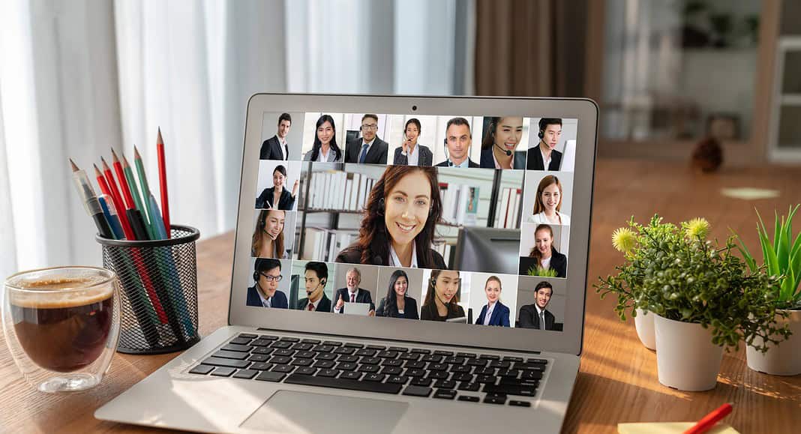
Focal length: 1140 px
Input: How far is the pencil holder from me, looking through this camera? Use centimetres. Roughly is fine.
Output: 96 cm
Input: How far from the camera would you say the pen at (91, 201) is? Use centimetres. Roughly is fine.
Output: 96 cm
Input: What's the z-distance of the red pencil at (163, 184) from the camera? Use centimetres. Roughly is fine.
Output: 99 cm
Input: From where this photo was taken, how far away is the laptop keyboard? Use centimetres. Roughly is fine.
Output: 91 cm
